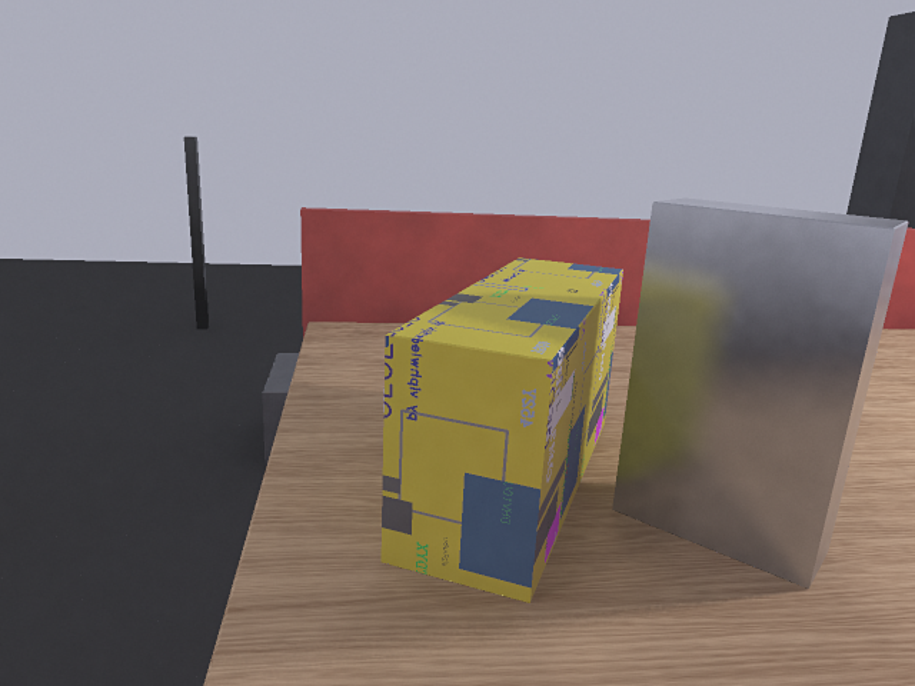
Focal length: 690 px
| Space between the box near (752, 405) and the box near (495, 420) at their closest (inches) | 1.0 |
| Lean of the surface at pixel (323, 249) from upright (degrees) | 0 |
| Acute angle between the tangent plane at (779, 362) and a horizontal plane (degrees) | 90 |
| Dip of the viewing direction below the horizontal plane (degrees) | 17 |
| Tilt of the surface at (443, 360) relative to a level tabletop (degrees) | 90 |
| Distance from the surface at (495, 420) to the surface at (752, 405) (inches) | 5.9 |
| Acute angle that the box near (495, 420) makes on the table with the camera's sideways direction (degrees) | 70 |
